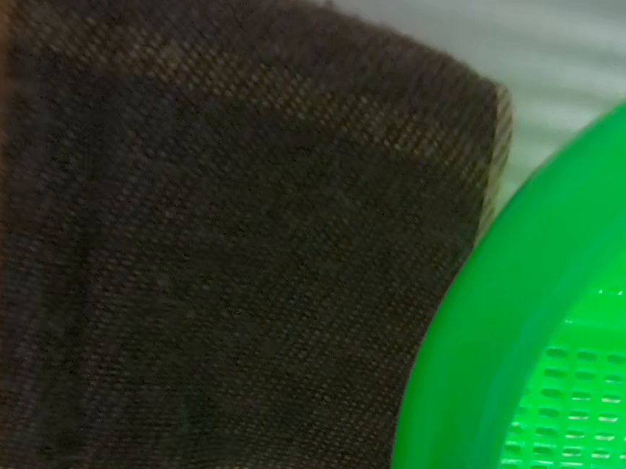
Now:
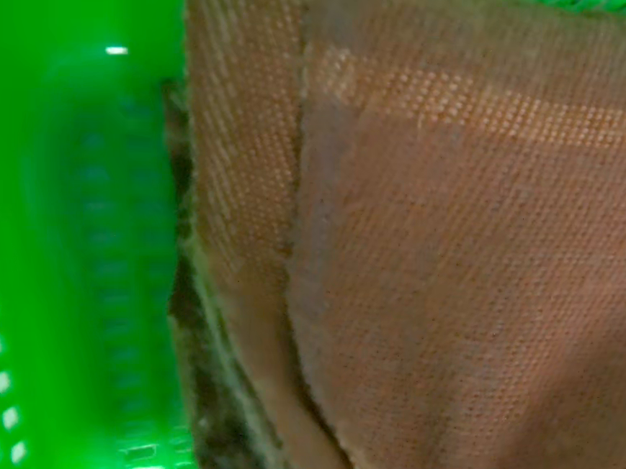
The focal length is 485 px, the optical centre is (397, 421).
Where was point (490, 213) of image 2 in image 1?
out of view
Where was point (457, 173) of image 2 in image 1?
out of view
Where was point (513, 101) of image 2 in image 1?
out of view
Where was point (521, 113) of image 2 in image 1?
out of view
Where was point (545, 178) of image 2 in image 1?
out of view
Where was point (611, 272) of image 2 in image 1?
out of view
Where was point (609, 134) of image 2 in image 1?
out of view
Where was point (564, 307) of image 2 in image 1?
out of view
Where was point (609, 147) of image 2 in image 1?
out of view
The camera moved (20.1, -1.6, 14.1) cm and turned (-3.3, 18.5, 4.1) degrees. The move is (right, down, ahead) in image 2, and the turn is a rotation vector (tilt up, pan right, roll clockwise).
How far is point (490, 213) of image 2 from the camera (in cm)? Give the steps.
Same point in image 1: out of view, so can't triangulate
Depth by eye ≈ 8.2 cm
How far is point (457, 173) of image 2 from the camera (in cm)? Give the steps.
Same point in image 1: out of view, so can't triangulate
Depth by eye ≈ 8.0 cm
